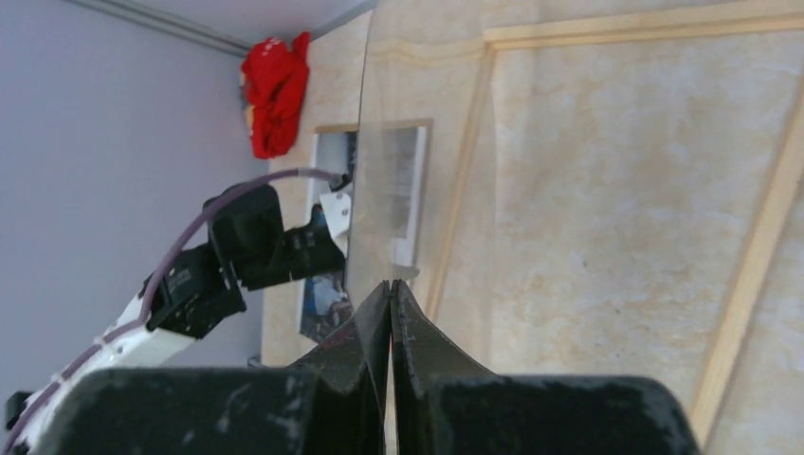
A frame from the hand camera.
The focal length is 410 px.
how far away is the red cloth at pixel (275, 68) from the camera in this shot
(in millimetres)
approximately 822 millimetres
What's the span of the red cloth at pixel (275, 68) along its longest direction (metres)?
approximately 0.24 metres
